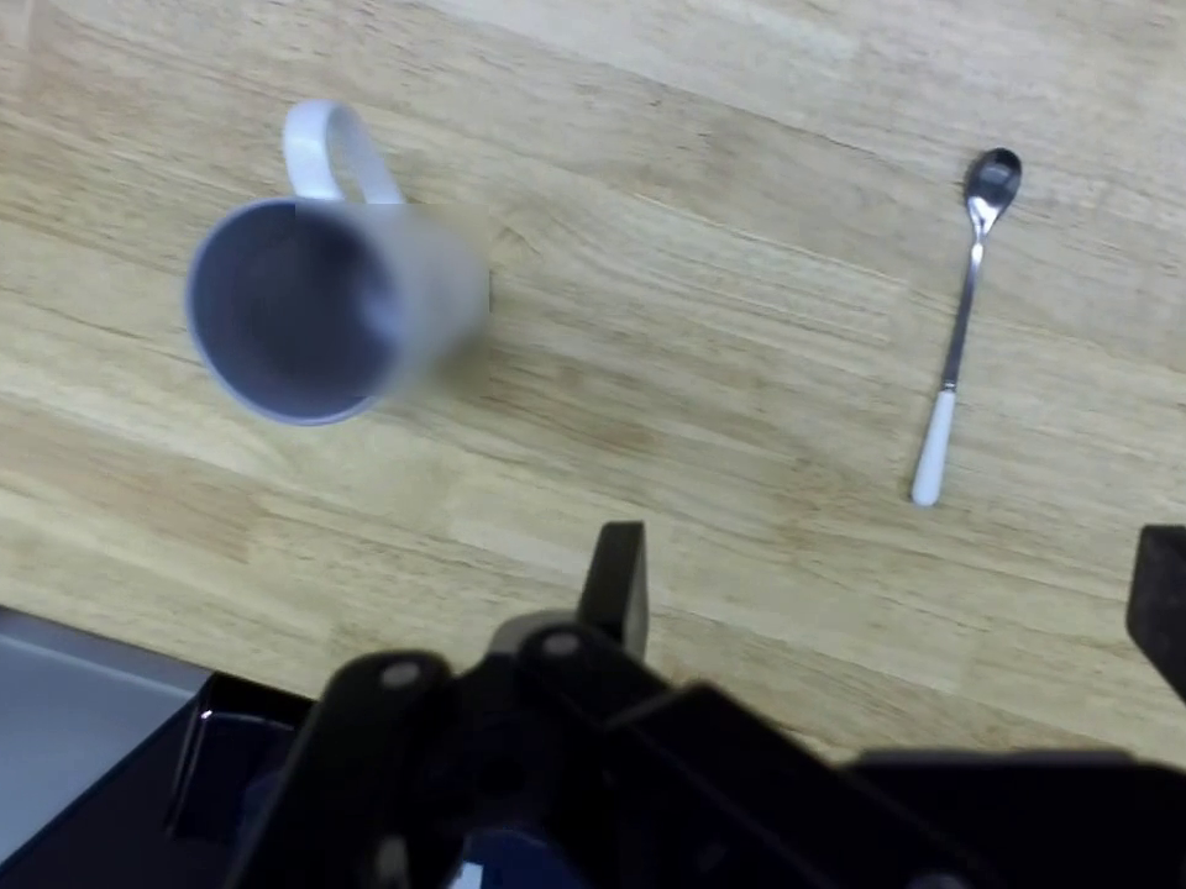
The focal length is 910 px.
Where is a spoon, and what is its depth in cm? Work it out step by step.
Location: (992, 183)
Endpoints: (910, 495), (1001, 149)
Span in pixels = sqrt((1001 - 910)**2 + (495 - 149)**2) = 358 px
Real span ~ 17.2 cm
Depth = focal length * real span / span in pixels = 910 * 17.2 / 358 = 43.7 cm
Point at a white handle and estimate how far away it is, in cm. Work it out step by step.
Location: (932, 461)
Endpoints: (922, 506), (945, 391)
Span in pixels = sqrt((945 - 922)**2 + (506 - 391)**2) = 117 px
Real span ~ 6.0 cm
Depth = focal length * real span / span in pixels = 910 * 6.0 / 117 = 46.7 cm
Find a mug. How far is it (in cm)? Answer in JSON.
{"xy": [339, 288], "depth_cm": 39.0}
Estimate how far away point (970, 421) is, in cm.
45.9
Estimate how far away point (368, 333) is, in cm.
38.7
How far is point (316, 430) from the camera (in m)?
0.478
